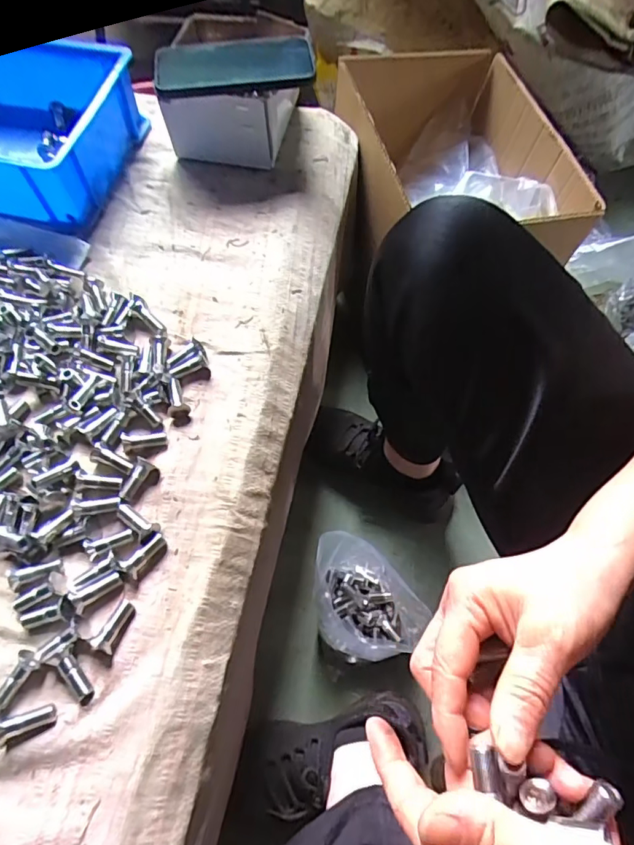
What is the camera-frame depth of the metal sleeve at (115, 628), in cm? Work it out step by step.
Edge pixels: (127, 600), (98, 653)
Real size across the line of sight ≈ 4.3 cm
Size in the image = √((127 − 98)² + (653 − 600)²) = 60 px
Focal length ≈ 490 px
Distance = focal length × real size / size in the image = 490 × 4.3 / 60 = 35.1 cm
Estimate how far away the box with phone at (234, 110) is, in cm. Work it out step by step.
Edge pixels: (153, 76), (315, 76)
Real size across the line of sight ≈ 17.9 cm
Size in the image = 315 − 153 = 162 px
Distance = focal length × real size / size in the image = 490 × 17.9 / 162 = 54.1 cm
